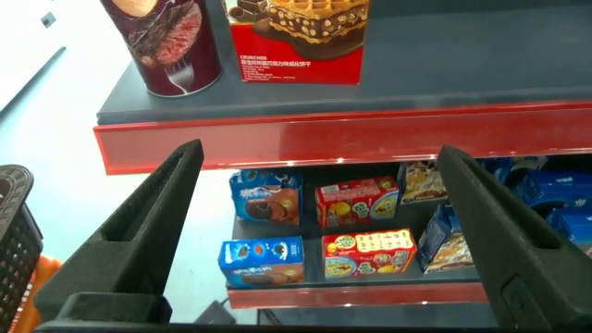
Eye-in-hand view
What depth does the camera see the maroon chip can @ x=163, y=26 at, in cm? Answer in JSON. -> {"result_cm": 19.3}
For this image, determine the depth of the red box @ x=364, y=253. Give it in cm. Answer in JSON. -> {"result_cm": 46.0}
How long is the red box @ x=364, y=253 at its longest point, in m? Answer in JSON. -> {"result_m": 0.140}
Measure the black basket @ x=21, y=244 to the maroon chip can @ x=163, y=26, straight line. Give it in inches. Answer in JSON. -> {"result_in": 9.0}
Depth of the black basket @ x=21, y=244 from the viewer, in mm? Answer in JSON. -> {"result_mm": 260}
